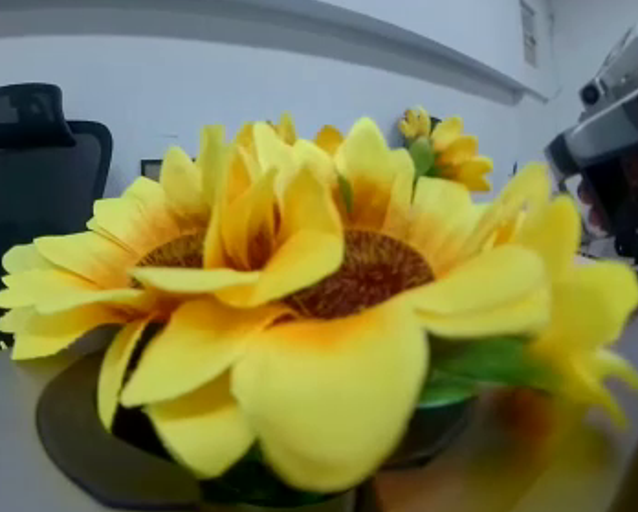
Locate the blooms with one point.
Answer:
[296, 283]

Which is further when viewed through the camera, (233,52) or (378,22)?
(378,22)

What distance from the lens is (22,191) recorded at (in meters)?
0.471

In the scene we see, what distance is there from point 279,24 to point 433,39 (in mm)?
765

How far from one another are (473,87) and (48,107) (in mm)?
2221

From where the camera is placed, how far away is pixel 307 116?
101.2cm

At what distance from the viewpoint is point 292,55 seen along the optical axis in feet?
2.856

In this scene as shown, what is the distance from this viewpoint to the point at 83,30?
0.455 meters

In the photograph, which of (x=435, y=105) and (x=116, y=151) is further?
(x=435, y=105)

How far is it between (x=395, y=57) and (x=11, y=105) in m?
1.542

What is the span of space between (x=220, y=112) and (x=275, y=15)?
44.4 centimetres

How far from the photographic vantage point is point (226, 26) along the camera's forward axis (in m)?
0.694

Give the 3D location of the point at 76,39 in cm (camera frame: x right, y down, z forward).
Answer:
(-72.8, -62.5, 45.7)

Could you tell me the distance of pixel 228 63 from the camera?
2.492 ft

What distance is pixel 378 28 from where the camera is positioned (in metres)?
0.931

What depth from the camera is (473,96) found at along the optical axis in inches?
62.95

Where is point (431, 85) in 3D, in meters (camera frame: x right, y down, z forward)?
(0.675, -0.897, 1.340)

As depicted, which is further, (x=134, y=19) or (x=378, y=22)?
(x=378, y=22)
